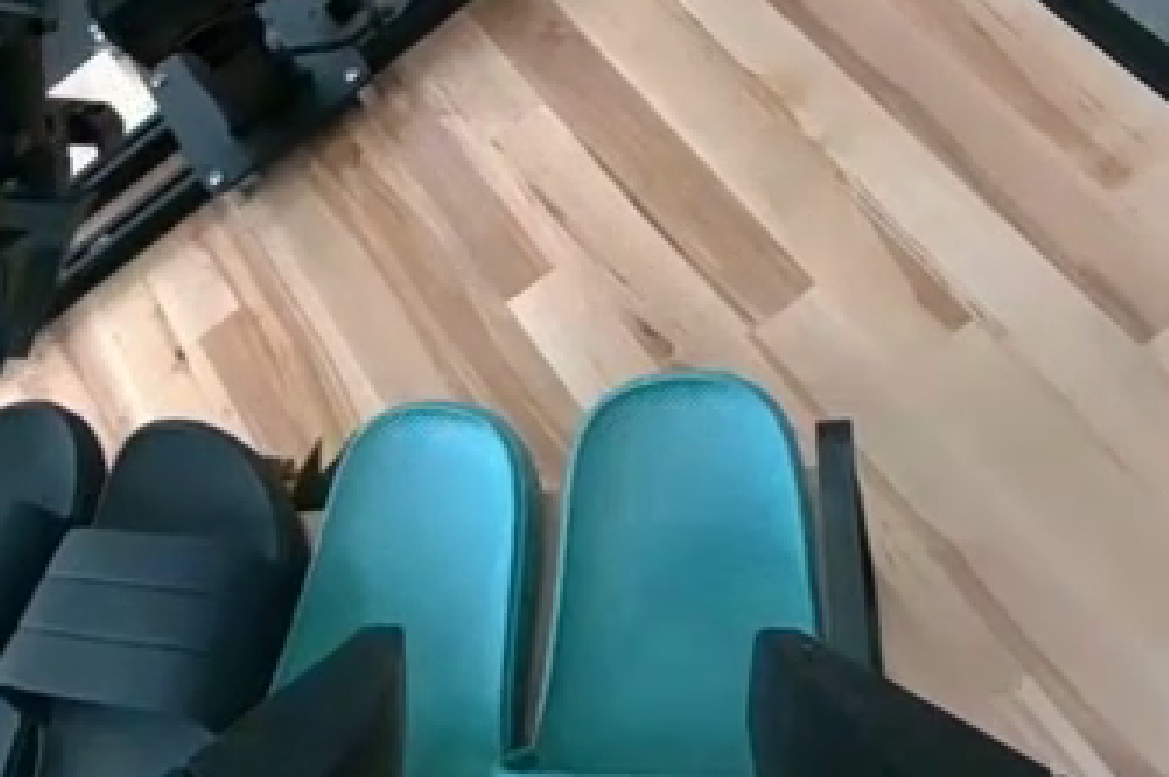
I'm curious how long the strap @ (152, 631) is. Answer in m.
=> 0.094
